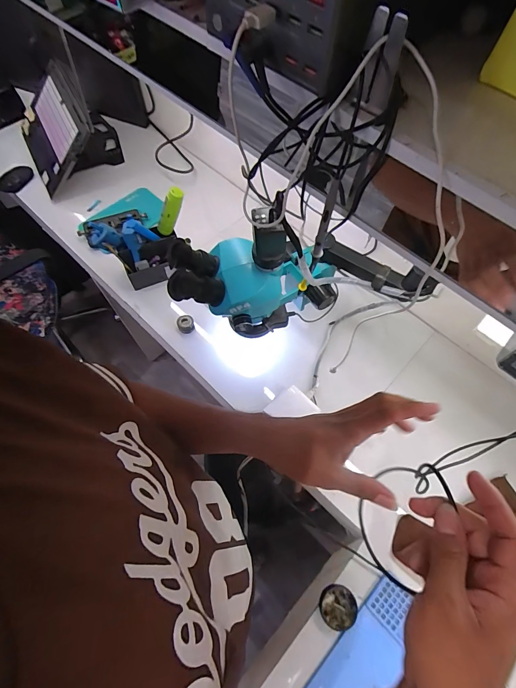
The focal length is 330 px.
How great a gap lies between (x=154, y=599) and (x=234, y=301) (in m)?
0.37

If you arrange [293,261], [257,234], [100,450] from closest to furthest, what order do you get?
[100,450] → [257,234] → [293,261]

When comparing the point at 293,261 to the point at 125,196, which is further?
the point at 125,196

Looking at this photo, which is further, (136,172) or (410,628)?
(136,172)

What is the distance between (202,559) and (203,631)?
0.07 metres

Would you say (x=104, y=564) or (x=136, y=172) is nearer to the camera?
(x=104, y=564)

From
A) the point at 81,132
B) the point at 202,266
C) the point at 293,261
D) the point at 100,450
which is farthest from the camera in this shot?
the point at 81,132

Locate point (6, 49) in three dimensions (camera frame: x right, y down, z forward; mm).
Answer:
(-651, -764, 875)

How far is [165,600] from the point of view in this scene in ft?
0.75

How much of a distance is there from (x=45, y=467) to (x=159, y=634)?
12.9 centimetres

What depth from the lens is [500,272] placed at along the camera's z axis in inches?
12.85

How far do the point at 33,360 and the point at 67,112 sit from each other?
828mm

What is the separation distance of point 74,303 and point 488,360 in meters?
1.59

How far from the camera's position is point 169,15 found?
34.1 cm

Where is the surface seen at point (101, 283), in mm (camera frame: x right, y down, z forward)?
(-404, -158, 864)

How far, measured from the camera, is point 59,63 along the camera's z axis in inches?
32.62

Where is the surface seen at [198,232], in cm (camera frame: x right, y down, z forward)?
(-17.5, -32.9, 98.4)

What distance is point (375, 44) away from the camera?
24.8 centimetres

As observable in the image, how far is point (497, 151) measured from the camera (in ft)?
1.05

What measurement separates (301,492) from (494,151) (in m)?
1.24

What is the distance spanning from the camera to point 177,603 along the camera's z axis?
0.23 metres

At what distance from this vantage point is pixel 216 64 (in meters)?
0.97

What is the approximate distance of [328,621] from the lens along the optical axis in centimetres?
54.2
